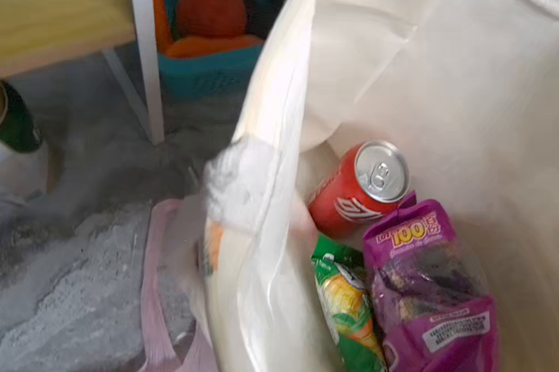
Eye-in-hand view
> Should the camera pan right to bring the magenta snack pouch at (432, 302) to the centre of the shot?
yes
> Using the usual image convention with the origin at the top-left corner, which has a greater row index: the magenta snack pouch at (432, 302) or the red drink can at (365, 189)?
the magenta snack pouch
